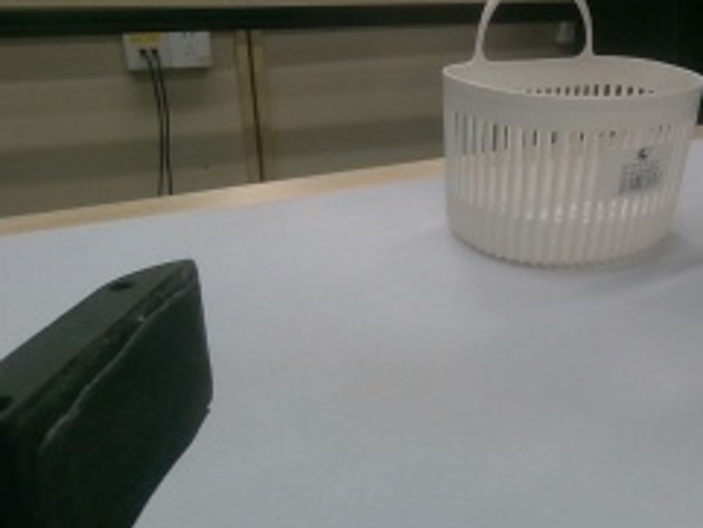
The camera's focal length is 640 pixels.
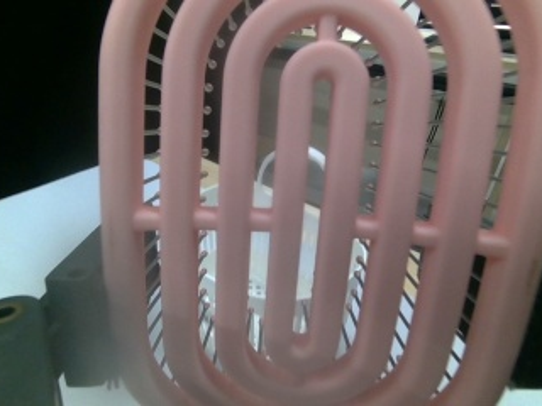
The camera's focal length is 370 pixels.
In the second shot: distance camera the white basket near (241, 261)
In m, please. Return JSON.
{"result_m": 0.066}
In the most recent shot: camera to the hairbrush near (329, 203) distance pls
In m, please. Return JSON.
{"result_m": 0.063}
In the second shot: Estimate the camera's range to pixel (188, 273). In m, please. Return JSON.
{"result_m": 0.067}
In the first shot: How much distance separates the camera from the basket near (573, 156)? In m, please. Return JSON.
{"result_m": 0.319}
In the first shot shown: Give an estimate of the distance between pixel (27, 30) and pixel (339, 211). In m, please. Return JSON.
{"result_m": 1.150}
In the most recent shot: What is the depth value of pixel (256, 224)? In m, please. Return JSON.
{"result_m": 0.065}
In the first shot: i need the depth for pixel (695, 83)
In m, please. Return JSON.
{"result_m": 0.354}
